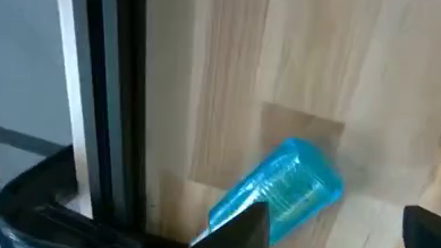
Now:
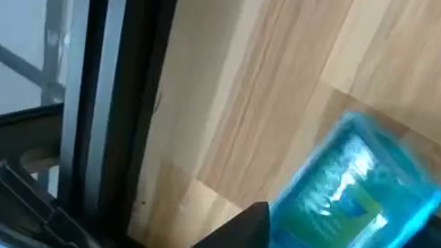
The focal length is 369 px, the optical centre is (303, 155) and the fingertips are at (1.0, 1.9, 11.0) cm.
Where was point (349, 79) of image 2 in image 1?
[271, 95]
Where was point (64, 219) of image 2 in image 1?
[104, 230]
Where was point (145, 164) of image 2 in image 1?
[148, 178]
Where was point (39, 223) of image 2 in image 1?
[83, 238]
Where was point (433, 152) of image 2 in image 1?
[330, 128]
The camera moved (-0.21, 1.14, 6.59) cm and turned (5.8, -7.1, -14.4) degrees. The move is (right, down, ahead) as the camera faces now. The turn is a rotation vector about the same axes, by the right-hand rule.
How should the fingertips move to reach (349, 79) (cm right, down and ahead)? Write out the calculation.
Same point in image 1: (271, 95)
Lens distortion: small
Corrected for the turn = (271, 95) rotated by (-5.8, 7.1, 14.4) degrees = (328, 132)
Shift in y = 132 − 79 = 53 px
Pixels from centre = 132 − 155 = -23 px
Depth = (focal length × move down − pixels from centre × move ahead) / shift = (369 × 1.14 − (-23) × 6.59) / 53 = (420.66 − (-151.57)) / 53 = 572.23 / 53 = 10.8 cm
Right of the camera = (x − centre x) × depth / focal length = (349 − 303) × 10.8 / 369 = 1.3 cm
Down from the camera = (y − centre y) × depth / focal length = (79 − 155) × 10.8 / 369 = -2.2 cm
From the fingertips = (right, down, depth) − fingertips = (1.3, -2.2, 10.8) − (1.0, 1.9, 11.0) = (0.3, -4.1, -0.2) cm
Between the fingers? no
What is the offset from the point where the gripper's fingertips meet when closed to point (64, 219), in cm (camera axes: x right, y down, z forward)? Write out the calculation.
Same point in image 1: (104, 230)
Lens distortion: small
Corrected for the turn = (104, 230) rotated by (-5.8, 7.1, 14.4) degrees = (140, 219)
Shift in x = 140 − 64 = 76 px
Pixels from centre = 140 − 303 = -163 px
Depth = (focal length × move right − pixels from centre × move ahead) / shift = (369 × (-0.21) − (-163) × 6.59) / 76 = (-77.49 − (-1074.17)) / 76 = 996.68 / 76 = 13.1 cm
Right of the camera = (x − centre x) × depth / focal length = (64 − 303) × 13.1 / 369 = -8.5 cm
Down from the camera = (y − centre y) × depth / focal length = (219 − 155) × 13.1 / 369 = 2.3 cm
From the fingertips = (right, down, depth) − fingertips = (-8.5, 2.3, 13.1) − (1.0, 1.9, 11.0) = (-9.5, 0.4, 2.1) cm
Between the fingers? no
